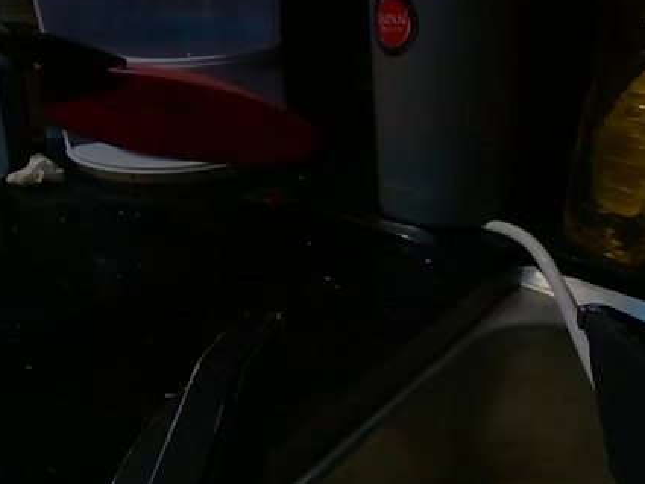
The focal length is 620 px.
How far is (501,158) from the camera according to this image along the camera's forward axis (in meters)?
0.46

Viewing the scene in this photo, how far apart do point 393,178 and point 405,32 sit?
11.3cm

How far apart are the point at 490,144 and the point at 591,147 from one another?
0.07 m

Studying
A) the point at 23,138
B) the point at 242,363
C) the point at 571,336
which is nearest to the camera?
the point at 242,363

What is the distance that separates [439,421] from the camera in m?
0.39

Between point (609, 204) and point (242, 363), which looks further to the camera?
point (609, 204)

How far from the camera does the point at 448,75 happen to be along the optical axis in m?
0.42

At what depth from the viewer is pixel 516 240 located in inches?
17.97

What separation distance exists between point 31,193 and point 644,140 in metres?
0.51

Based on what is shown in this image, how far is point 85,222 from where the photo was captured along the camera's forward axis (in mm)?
512

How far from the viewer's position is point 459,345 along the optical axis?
398 millimetres

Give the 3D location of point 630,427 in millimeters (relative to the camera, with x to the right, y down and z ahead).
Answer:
(46, 27, 86)

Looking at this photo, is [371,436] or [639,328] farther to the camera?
[371,436]

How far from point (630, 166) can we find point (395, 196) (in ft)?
0.58

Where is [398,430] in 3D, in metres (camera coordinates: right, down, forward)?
(0.045, 0.111, 0.357)

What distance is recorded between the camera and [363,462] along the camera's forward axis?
0.34m

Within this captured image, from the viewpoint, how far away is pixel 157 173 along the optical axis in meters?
0.58
